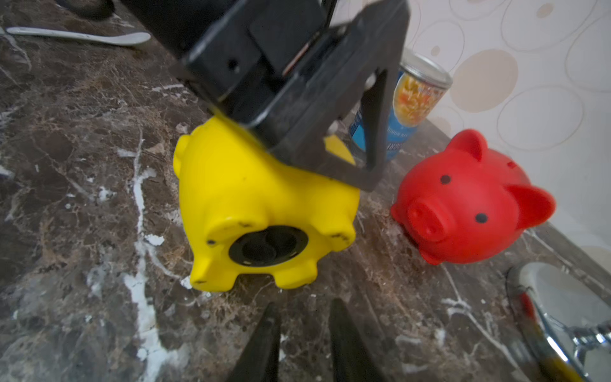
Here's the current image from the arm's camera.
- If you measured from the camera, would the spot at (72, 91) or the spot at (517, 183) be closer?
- The spot at (517, 183).
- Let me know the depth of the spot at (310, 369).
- Roughly 13.9 centimetres.
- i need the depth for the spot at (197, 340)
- It's about 13.0 centimetres away.
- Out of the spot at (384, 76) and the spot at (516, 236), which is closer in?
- It looks like the spot at (384, 76) is nearer.
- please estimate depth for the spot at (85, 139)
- 18.3 centimetres.
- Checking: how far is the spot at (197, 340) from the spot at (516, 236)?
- It comes to 24.2 centimetres.
